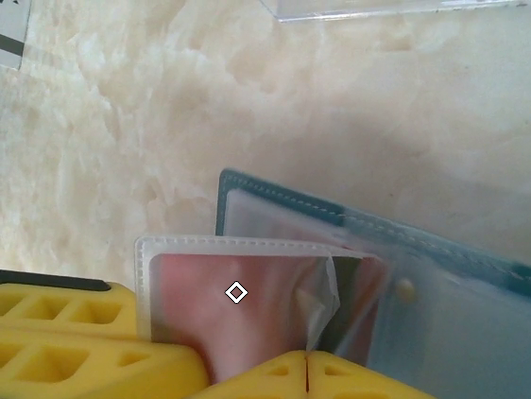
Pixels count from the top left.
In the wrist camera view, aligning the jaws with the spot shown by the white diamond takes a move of 0.016 m to the left and 0.023 m up.
